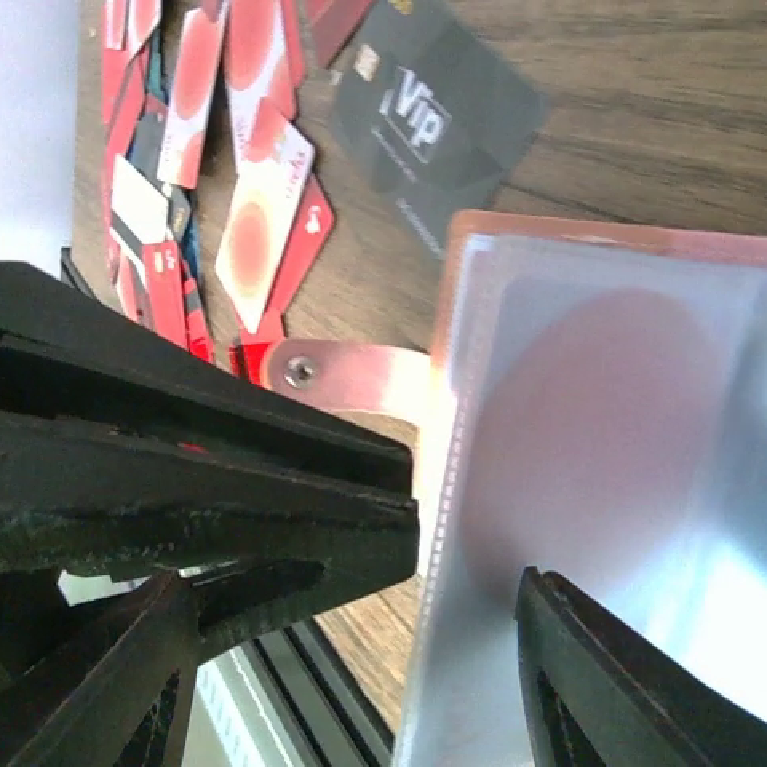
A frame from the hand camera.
Query: A puck slides from the red circle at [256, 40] horizontally toward the left border of the image. Will it go over the image's central vertical line?
Result: No
Query: If you reflected this image in a mirror held along its bottom edge, would the reflection show the red circle to the right or left of the black card at [437, 119]?
Result: Left
Query: Is nudging the red card at [163, 270] to the left in the camera frame the way to close the gap between it and the gripper?
Result: No
Query: If the wrist rolled 180 degrees so the camera is upside down, would the black card at [437, 119] show up to the right or left of the red card at [163, 270]?
Result: Left
Query: With pixel rows counted downward from the top edge, which has the smaller row number, the red card at [163, 270] or the red circle?
Result: The red circle
Query: Would the black card at [437, 119] need a longer hook than the red circle to pull it in to the camera?
Result: No
